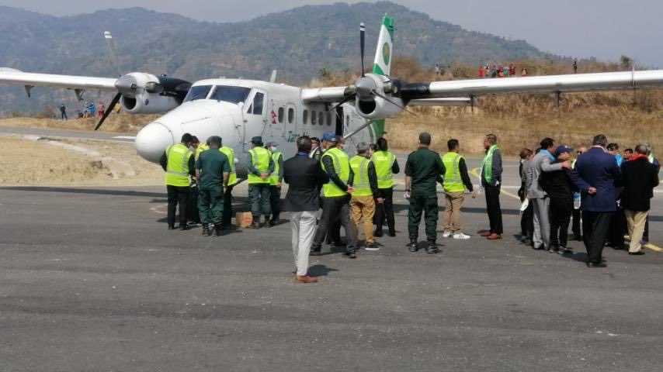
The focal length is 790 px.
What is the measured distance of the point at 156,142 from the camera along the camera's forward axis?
16.1m

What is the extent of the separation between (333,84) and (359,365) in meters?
59.7

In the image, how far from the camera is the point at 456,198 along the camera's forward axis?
47.8 feet

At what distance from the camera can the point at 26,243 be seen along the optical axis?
43.0 ft

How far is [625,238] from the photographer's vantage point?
15727mm

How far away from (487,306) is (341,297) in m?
1.71

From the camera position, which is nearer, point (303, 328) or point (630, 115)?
point (303, 328)

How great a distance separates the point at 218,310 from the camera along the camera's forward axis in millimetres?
8664

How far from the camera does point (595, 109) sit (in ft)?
210

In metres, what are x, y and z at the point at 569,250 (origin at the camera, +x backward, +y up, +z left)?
(-13.25, -1.09, -3.99)

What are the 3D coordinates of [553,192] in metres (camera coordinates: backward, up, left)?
(-13.14, -0.11, -3.69)

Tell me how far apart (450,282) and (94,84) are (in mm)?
17283

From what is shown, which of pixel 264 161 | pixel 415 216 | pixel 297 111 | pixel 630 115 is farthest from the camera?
pixel 630 115

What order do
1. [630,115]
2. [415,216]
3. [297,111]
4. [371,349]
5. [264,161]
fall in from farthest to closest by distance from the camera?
[630,115], [297,111], [264,161], [415,216], [371,349]

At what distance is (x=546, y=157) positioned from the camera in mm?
13336

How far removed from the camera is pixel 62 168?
29.2 m

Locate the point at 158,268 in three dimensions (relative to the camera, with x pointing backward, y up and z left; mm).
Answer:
(-11070, -1158, 2420)

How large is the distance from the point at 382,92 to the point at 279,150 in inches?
121

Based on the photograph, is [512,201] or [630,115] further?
[630,115]

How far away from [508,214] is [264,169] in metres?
7.09

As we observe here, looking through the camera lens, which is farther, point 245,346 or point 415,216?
point 415,216

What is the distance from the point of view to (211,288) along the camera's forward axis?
9.80 metres

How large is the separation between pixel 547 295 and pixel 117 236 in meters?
7.77
